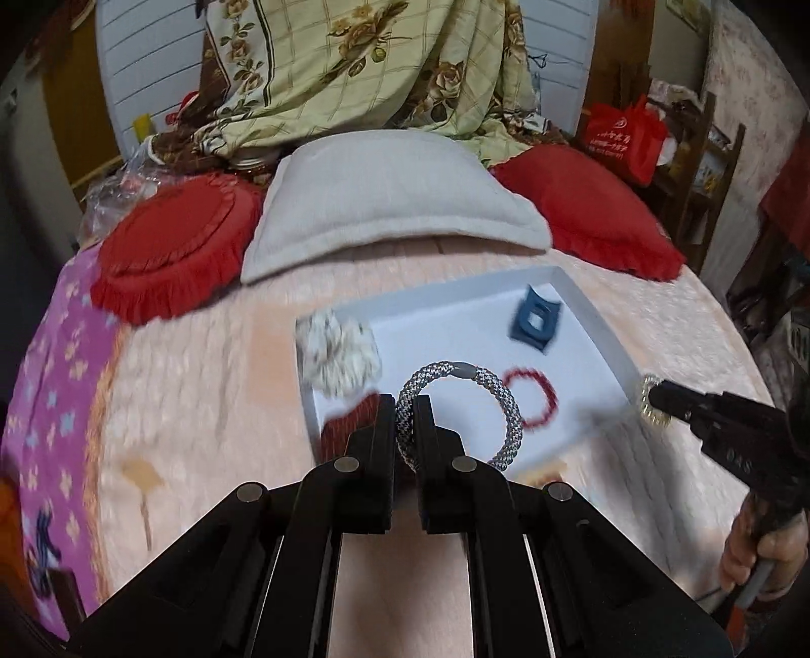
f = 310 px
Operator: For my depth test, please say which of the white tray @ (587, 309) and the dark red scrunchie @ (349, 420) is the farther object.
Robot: the white tray
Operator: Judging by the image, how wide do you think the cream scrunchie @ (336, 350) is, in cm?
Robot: My estimate is 7.0 centimetres.
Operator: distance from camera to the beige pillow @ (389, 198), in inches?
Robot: Close to 14.2 inches.
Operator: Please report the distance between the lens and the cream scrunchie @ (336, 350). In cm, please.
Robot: It's roughly 27.9 centimetres from the lens.
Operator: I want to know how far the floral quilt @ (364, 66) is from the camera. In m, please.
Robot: Close to 0.586 metres.
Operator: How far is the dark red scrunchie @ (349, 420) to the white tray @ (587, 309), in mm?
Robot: About 309 millimetres apart.
